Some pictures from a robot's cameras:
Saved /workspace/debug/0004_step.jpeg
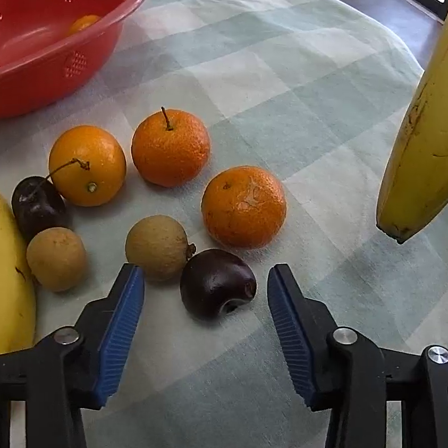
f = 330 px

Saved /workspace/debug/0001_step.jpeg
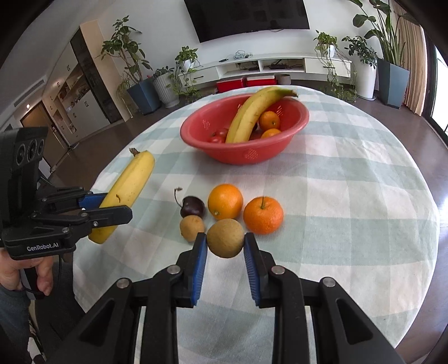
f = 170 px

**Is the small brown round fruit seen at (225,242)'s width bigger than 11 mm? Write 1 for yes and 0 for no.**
1

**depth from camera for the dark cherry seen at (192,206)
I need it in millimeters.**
193 mm

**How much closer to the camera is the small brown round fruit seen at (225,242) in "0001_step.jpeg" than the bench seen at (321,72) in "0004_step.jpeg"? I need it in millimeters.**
118 mm

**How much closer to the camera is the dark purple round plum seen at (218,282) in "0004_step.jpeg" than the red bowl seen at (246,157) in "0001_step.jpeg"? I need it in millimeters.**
88 mm

